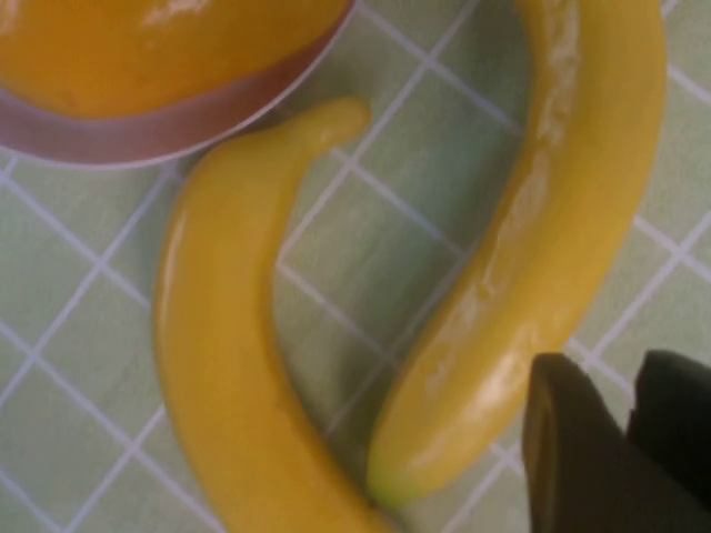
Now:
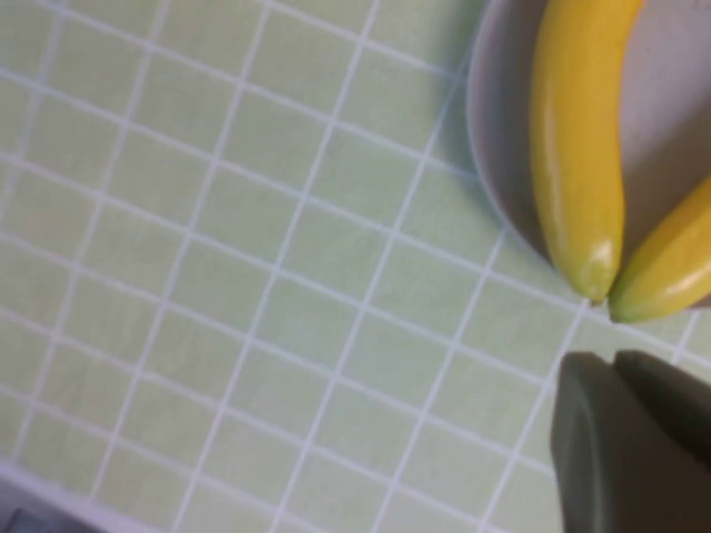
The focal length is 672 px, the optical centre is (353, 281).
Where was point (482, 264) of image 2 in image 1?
out of view
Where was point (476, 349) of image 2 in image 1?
out of view
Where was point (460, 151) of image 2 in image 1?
out of view
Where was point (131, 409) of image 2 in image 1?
out of view
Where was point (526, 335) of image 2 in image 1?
out of view
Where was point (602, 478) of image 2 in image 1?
on the gripper
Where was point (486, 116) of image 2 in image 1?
out of view
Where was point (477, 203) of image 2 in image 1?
out of view
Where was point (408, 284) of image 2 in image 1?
out of view
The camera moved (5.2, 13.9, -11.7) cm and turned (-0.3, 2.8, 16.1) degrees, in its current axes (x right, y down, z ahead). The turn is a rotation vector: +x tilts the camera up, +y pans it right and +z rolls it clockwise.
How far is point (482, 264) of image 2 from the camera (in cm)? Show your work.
Match in image 1: out of view, so can't triangulate
Depth ~ 33.2 cm
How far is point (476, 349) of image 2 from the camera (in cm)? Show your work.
Match in image 1: out of view, so can't triangulate
Depth ~ 33.5 cm
